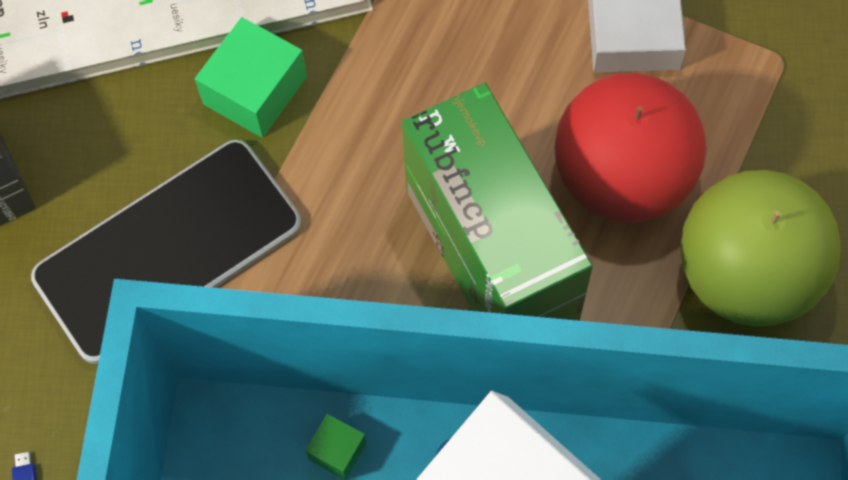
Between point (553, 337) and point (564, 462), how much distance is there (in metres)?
0.07

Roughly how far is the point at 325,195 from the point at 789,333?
26.8 cm

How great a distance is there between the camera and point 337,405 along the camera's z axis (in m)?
0.82

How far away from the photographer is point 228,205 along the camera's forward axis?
85.6 cm

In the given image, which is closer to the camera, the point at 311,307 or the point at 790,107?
the point at 311,307

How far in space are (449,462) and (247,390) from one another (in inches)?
7.20

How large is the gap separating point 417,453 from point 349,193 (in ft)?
0.51

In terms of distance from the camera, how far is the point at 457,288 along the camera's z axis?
0.84 meters

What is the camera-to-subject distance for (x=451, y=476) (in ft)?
2.21

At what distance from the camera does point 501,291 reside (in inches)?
29.37

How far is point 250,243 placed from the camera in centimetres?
84.7

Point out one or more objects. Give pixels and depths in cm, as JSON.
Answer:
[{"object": "block", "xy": [336, 446], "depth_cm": 78.9}, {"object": "phone", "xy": [169, 240], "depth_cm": 84.9}]

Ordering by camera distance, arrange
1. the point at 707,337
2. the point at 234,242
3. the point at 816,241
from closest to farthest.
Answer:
the point at 707,337, the point at 816,241, the point at 234,242

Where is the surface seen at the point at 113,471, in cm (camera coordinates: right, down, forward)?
(-14.2, 10.6, 70.0)

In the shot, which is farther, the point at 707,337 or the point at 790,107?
the point at 790,107

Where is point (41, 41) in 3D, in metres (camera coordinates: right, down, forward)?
(-0.222, -0.115, 0.890)

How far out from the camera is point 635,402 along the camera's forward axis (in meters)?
0.78

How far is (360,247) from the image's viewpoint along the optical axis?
85.4 cm
